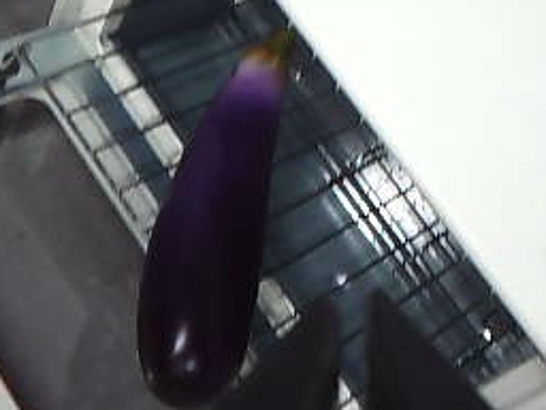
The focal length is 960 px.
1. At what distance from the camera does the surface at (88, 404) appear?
48.5 centimeters
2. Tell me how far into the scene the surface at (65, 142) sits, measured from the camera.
54.3 centimeters
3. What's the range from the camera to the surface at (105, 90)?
53.4 centimeters
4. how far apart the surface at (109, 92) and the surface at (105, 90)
0.3 centimeters
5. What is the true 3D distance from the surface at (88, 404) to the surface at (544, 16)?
28.5 centimeters
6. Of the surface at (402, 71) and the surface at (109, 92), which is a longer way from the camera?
the surface at (109, 92)
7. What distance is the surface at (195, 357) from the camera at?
39.2 centimeters
